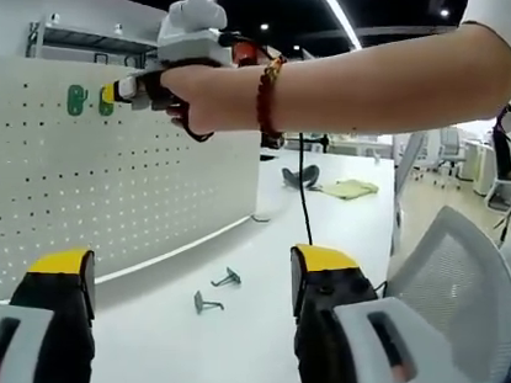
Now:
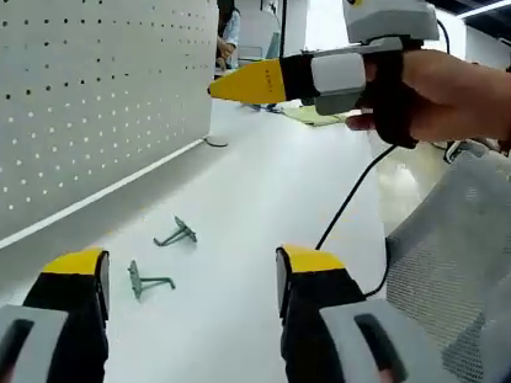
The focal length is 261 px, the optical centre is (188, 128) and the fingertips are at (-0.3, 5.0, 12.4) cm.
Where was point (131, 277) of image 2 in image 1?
[195, 301]
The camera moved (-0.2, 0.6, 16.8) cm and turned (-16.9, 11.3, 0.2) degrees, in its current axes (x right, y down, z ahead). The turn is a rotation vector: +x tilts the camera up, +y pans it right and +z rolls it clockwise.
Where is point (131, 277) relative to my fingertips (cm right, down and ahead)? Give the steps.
In image 1: (195, 301)
Lens distortion: too large to triangulate
Estimated depth ≈ 23.3 cm
Right of the camera ≈ -5.9 cm
Down from the camera ≈ 15.3 cm
Offset = (right, down, depth) - fingertips = (-5.9, 15.3, 23.3) - (-0.3, 5.0, 12.4) = (-5.6, 10.3, 10.9) cm
Would closing now pinch that exact spot? no
